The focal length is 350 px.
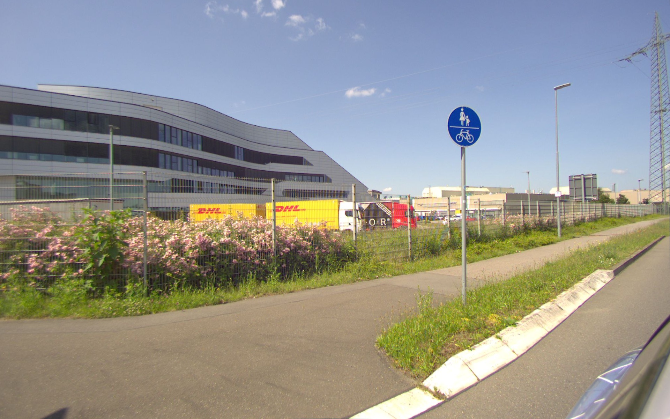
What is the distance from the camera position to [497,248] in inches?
492

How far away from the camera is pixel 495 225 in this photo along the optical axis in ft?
51.0

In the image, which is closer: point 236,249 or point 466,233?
point 236,249

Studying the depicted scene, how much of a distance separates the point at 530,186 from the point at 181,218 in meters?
31.4

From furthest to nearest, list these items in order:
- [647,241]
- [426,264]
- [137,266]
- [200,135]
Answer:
[200,135] > [647,241] > [426,264] > [137,266]

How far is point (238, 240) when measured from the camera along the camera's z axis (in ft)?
22.6

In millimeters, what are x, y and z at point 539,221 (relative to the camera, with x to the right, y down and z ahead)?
(11459, 833, 18999)

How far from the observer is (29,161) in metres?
43.4

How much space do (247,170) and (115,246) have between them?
72.3 metres

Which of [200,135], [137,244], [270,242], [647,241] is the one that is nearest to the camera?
[137,244]

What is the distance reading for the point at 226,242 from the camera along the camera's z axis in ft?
22.7

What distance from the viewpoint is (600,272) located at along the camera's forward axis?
23.5 feet

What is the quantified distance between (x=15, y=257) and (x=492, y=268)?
10015 mm

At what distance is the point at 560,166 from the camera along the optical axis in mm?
18665

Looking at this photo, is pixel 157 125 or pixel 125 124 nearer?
pixel 125 124

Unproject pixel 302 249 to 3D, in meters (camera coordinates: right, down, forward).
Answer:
(-0.64, 0.97, 7.97)

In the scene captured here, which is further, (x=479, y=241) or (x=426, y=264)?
(x=479, y=241)

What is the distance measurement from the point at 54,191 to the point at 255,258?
358 centimetres

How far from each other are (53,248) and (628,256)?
13203mm

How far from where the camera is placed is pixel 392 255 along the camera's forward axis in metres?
10.2

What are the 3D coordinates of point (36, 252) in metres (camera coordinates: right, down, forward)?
(-5.08, 0.78, 6.00)

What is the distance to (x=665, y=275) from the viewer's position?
7.39 m

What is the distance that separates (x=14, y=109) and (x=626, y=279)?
5907 centimetres
